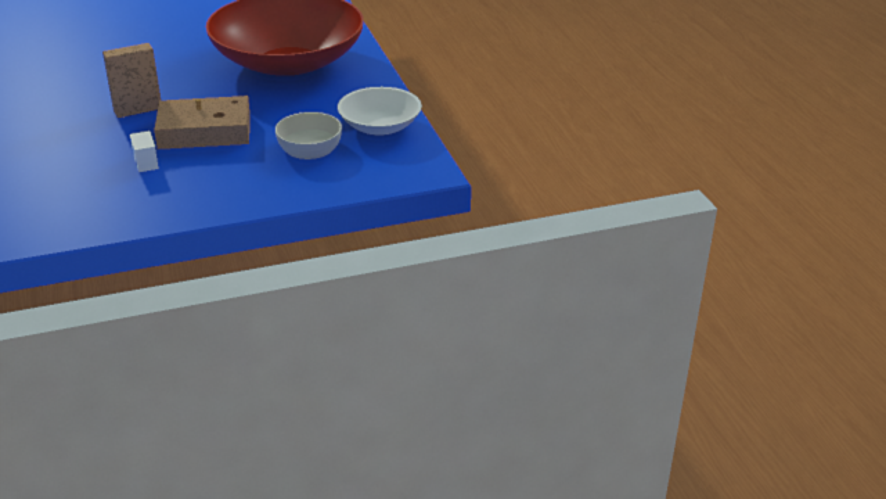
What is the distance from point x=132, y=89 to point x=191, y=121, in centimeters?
8.4
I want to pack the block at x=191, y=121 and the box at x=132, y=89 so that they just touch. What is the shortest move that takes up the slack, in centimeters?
2.1
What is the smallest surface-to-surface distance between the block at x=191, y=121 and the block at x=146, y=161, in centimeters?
0.7
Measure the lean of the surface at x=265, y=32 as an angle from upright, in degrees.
56
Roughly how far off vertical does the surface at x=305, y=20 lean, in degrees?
49
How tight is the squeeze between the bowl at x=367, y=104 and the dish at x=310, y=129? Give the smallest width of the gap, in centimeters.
0.6
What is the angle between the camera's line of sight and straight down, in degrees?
55
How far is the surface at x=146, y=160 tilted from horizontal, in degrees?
90
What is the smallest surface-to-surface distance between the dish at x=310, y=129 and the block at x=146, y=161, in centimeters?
10.9
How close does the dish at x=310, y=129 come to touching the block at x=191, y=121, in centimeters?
2.7
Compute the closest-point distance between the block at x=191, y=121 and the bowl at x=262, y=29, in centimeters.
4.4
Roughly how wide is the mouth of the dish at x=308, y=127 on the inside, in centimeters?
5.9
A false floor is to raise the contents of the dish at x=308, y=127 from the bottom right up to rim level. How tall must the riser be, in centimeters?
1.6
